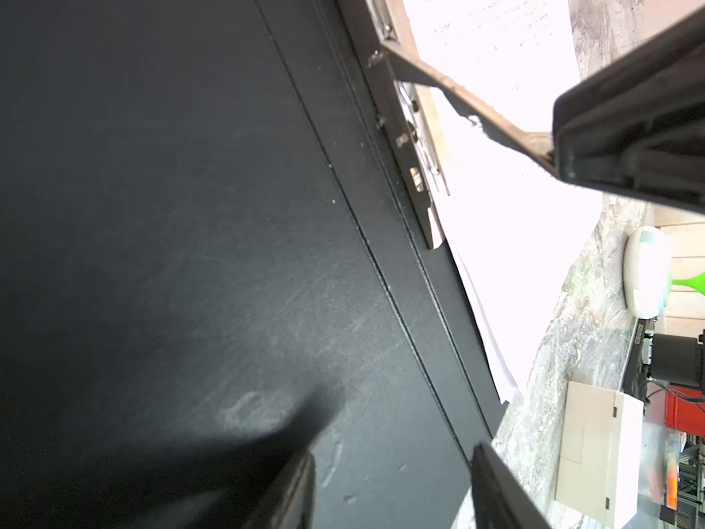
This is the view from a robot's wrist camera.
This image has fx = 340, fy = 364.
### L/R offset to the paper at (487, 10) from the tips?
About 5.0 cm right, I think.

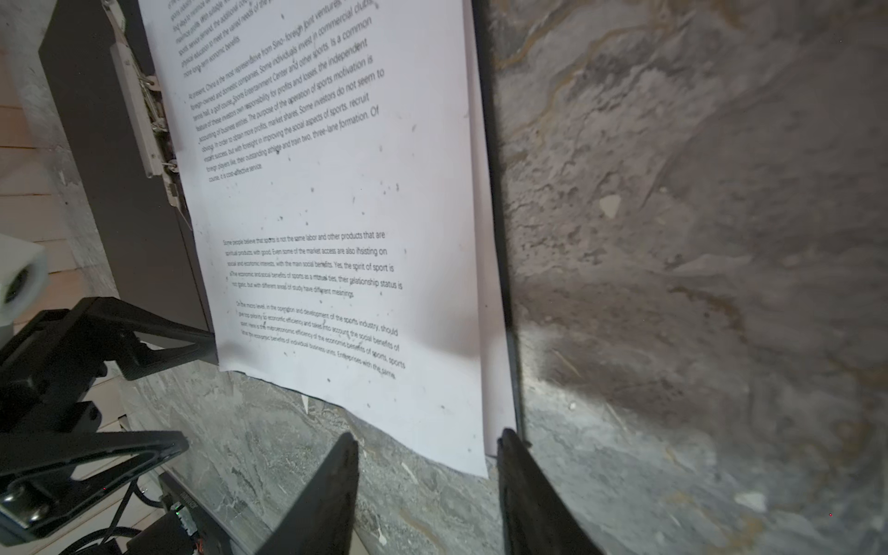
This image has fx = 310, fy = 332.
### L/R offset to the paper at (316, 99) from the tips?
About 4.4 cm left, I think.

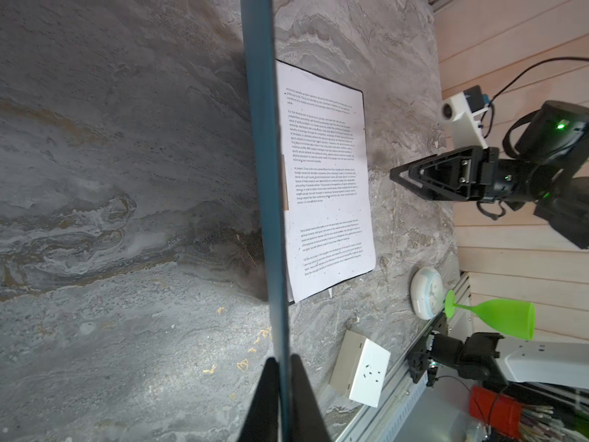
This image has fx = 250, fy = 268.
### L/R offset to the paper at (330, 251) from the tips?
About 8.0 cm right, I think.

